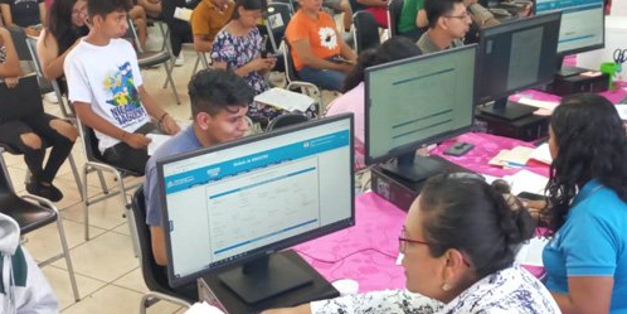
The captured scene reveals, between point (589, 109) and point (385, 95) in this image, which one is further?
point (385, 95)

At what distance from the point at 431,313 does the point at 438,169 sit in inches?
41.8

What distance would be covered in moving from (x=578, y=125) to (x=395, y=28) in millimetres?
3849

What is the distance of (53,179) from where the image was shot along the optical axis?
4.60m

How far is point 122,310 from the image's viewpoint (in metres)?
3.23

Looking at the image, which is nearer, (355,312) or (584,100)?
(355,312)

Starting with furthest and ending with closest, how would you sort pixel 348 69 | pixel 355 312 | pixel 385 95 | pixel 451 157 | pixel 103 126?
pixel 348 69 > pixel 103 126 > pixel 451 157 > pixel 385 95 > pixel 355 312

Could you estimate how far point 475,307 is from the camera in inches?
48.9

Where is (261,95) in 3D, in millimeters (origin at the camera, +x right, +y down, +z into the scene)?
(-320, -377, 4495)

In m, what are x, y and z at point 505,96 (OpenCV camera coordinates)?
(0.88, -0.28, 3.35)

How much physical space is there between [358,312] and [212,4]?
459 cm

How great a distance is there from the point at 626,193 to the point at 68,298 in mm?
2485

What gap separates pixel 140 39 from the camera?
753cm

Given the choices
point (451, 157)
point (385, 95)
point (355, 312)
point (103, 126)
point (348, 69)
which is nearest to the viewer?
point (355, 312)

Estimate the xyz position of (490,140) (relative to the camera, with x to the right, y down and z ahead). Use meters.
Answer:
(0.78, -0.07, 3.20)

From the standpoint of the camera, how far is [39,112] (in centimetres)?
426

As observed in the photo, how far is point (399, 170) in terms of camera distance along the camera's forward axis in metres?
2.63

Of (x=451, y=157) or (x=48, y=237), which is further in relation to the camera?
(x=48, y=237)

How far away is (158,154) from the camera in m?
2.42

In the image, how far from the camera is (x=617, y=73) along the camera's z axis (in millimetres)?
4155

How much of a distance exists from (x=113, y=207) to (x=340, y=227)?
2.61 m

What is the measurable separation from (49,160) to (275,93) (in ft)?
4.59

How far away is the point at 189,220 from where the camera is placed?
1757 millimetres
